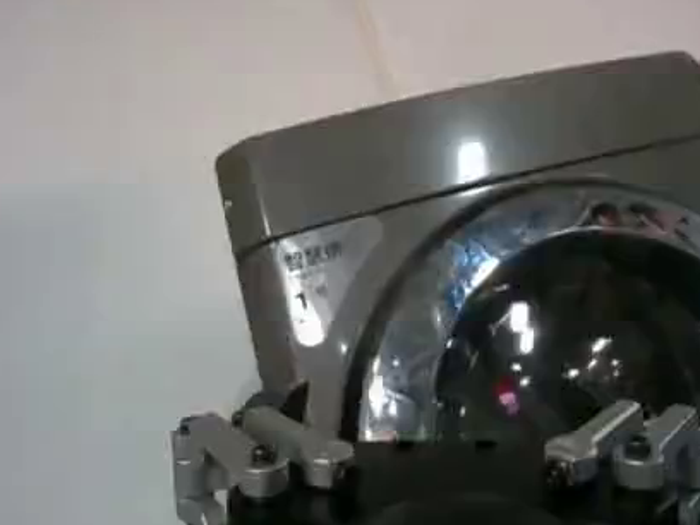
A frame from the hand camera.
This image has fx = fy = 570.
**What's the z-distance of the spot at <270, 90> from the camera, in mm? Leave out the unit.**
1643

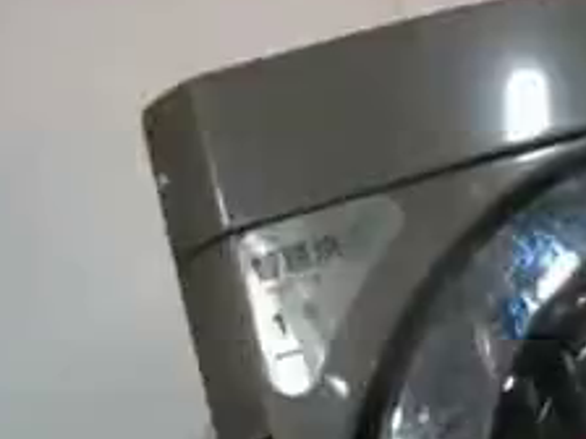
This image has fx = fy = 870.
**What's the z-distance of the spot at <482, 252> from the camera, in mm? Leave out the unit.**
591

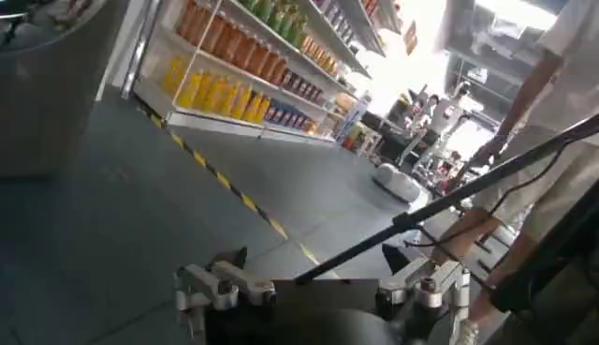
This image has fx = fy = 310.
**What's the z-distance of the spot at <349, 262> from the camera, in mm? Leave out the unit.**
1485

